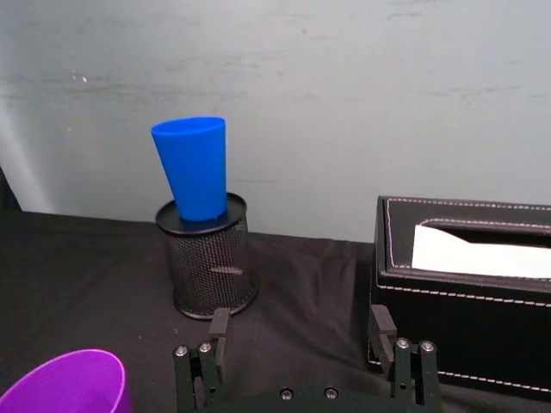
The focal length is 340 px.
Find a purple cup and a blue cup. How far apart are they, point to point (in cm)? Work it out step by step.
Purple cup: pixel (83, 380), depth ≈ 19.2 cm
Blue cup: pixel (190, 144), depth ≈ 26.2 cm
Gap across the image ≈ 15.5 cm
Depth gap = 26.2 - 19.2 = 7.0 cm
Straight-line distance = √(gap across the image² + depth gap²) = √(15.5² + 7.0²) = 17.0 cm
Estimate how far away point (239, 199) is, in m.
0.335
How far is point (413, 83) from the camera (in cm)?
60.6
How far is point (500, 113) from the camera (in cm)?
59.5
